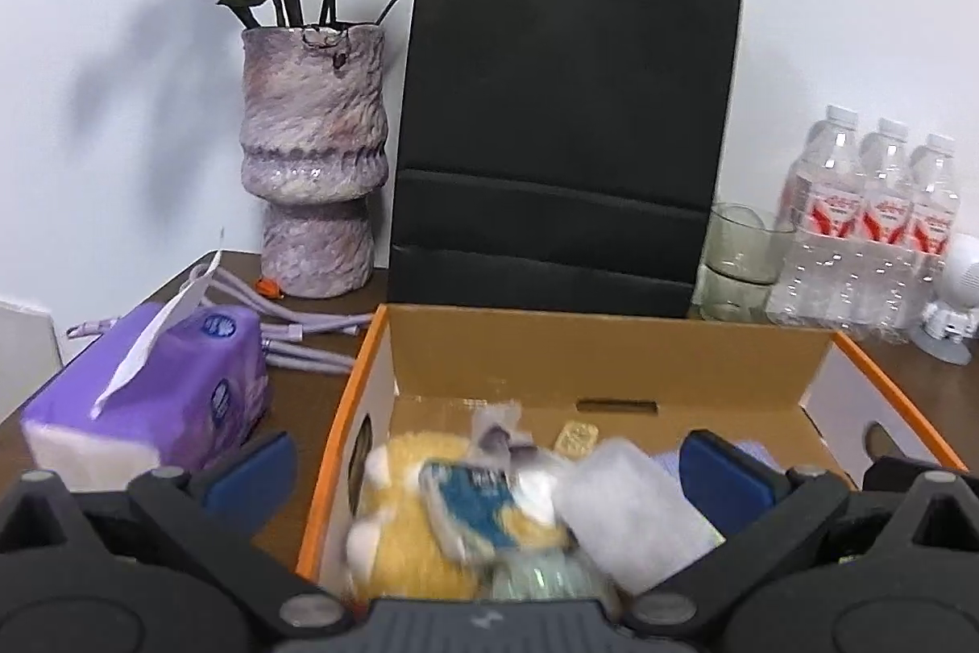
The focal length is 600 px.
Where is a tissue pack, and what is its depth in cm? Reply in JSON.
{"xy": [197, 393], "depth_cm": 28.5}
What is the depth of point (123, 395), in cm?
26.2
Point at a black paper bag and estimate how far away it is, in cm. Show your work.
Position in the image: (565, 105)
Opposite edges: (402, 111), (720, 146)
Size in pixels = √((720 - 402)² + (146 - 111)²) = 320 px
Physical size ≈ 24.9 cm
Distance = focal length × physical size / size in pixels = 600 × 24.9 / 320 = 46.7 cm
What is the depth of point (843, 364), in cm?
37.9
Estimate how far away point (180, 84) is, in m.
0.585
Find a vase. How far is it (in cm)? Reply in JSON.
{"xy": [314, 131], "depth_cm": 46.0}
